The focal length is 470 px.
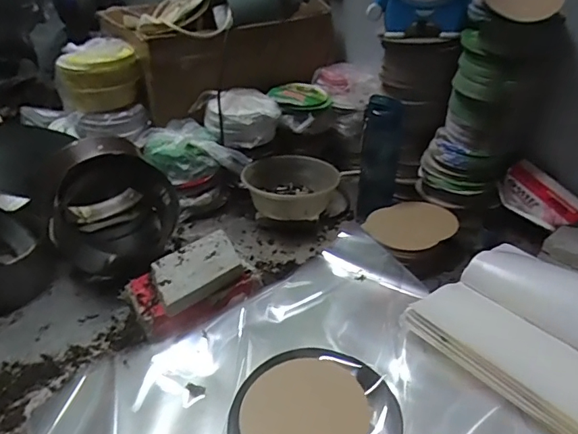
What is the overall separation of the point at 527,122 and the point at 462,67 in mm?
162

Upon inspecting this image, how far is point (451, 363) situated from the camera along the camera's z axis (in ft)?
2.183

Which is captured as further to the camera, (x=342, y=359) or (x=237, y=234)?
(x=237, y=234)

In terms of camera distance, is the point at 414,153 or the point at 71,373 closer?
the point at 71,373

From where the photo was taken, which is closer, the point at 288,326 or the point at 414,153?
the point at 288,326

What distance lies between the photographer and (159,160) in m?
0.998

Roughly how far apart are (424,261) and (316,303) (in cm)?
21.3

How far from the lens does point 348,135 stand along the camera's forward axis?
3.743 feet

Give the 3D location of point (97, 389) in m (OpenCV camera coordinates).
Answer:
(-0.254, 0.230, 0.639)

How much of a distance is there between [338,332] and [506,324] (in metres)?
0.265

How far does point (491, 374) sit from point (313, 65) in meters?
0.862

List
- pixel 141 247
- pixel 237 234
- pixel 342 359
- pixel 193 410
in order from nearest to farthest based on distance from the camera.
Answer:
pixel 342 359 → pixel 193 410 → pixel 141 247 → pixel 237 234

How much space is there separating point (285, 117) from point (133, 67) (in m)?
0.337

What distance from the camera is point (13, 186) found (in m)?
0.946

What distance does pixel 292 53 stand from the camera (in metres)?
1.132

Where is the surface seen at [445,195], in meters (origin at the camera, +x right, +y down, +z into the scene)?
(0.317, -0.043, 0.933)

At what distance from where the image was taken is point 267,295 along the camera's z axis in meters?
0.788

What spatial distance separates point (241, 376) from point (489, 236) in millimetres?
557

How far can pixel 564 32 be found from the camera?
2.304 feet

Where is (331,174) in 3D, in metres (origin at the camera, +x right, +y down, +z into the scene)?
(0.098, -0.096, 1.065)

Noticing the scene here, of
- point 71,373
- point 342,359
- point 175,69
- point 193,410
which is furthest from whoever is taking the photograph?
point 175,69

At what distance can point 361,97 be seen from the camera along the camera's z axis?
1.114m

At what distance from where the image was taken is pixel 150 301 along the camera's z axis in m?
0.741
